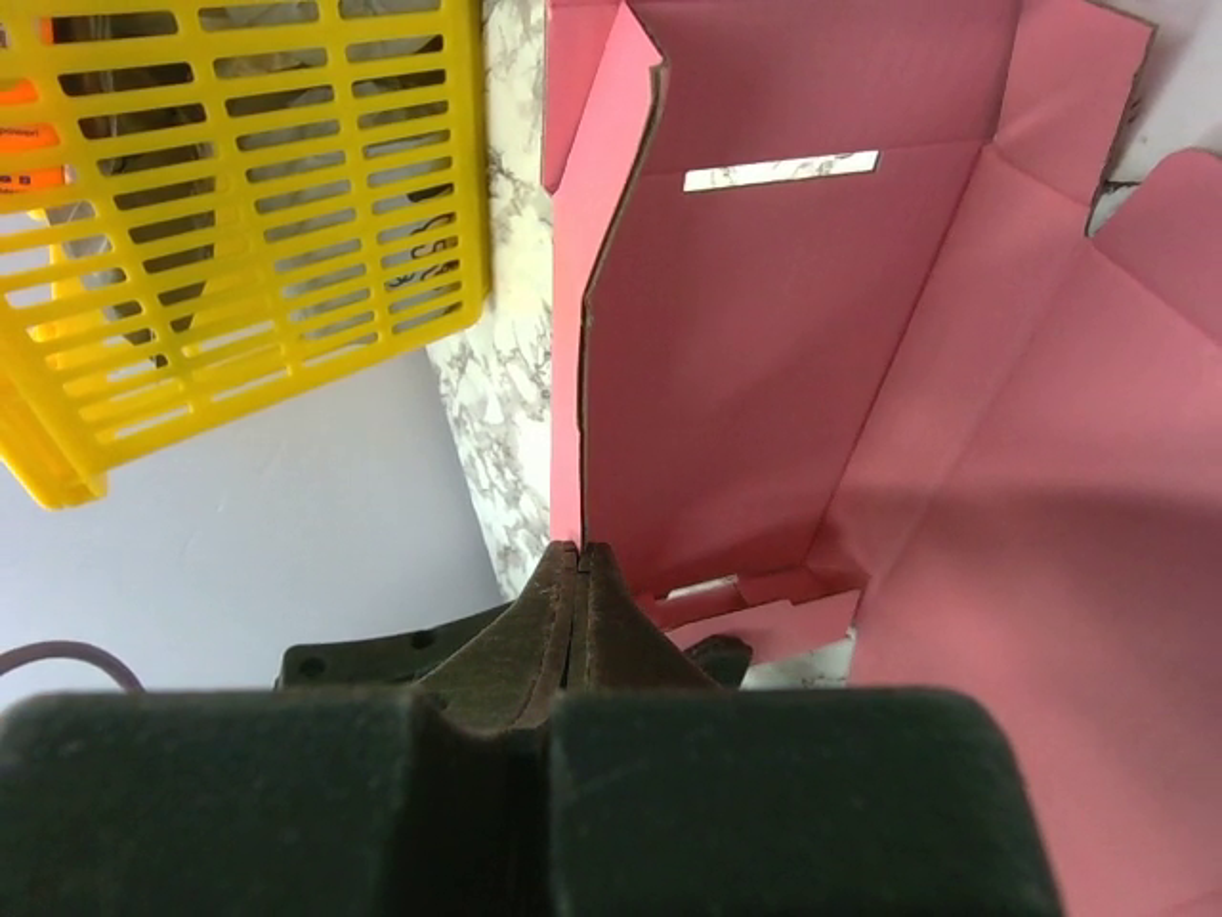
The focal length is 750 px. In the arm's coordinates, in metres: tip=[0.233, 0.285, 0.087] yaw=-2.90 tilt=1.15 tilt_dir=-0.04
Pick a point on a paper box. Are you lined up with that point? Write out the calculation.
Paper box: pixel (867, 392)
Spot straight below the gripper: (877, 465)
Offset right in the picture ≈ -0.006 m
Offset up in the picture ≈ 0.018 m
Picture right, in the arm's axes = (cos(yaw), sin(yaw)) = (cos(-2.90), sin(-2.90)) = (-0.971, -0.239)
Picture up, in the arm's axes = (-sin(yaw), cos(yaw)) = (0.239, -0.971)
Move = offset right × picture right + offset up × picture up = -0.006 × (-0.971, -0.239) + 0.018 × (0.239, -0.971) = (0.010, -0.016) m
Goal = tip + move = (0.233, 0.285) + (0.010, -0.016) = (0.243, 0.269) m
Length of the move = √(0.010² + (-0.016)²) = 0.019 m
Lined up (within 0.02 m)? 0.019 < 0.02, so yes
